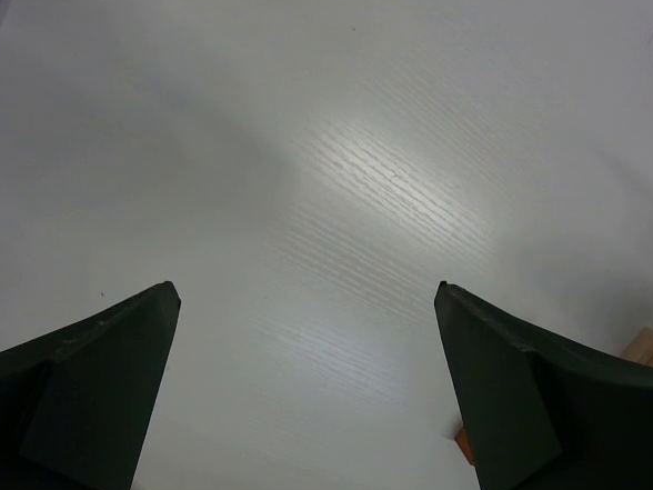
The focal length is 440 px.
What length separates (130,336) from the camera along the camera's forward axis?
4.37 inches

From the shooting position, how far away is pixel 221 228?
11.08 inches

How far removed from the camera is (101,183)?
259mm

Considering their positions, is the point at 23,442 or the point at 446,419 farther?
the point at 446,419

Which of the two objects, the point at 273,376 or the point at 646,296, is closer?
the point at 273,376

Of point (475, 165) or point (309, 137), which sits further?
point (475, 165)

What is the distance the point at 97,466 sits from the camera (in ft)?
0.31

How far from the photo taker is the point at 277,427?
34.0 cm

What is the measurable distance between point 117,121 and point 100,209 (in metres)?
0.05

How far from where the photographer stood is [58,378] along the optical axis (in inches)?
3.19

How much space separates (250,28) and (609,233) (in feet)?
1.01

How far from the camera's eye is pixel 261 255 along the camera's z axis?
0.959 feet

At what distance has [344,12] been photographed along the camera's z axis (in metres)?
0.25

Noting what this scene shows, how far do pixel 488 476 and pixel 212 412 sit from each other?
26.2 centimetres

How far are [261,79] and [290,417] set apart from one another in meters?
0.25

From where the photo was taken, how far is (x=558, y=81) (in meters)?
0.29

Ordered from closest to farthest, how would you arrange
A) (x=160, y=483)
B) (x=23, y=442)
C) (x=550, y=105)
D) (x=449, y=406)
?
(x=23, y=442)
(x=550, y=105)
(x=160, y=483)
(x=449, y=406)

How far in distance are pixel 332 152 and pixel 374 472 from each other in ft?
0.90

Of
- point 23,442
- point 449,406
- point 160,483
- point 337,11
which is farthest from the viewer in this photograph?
point 449,406

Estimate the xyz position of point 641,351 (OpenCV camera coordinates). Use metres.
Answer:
(0.274, 0.093, 0.378)

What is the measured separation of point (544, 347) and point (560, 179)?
0.894 ft

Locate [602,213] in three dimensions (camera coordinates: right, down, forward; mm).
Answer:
(214, -24, 334)

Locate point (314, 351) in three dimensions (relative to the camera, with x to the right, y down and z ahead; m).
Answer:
(-0.009, 0.079, 0.325)
